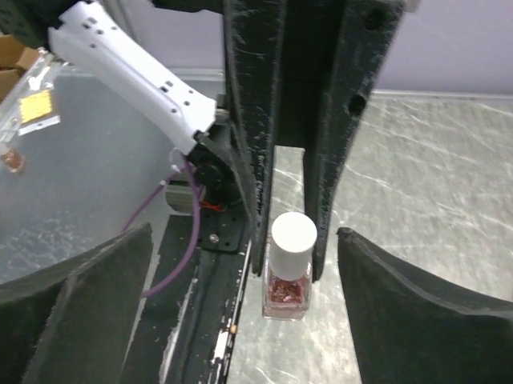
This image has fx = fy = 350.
### Which way is the polish bottle near 291,240 from the gripper, left or right?
right

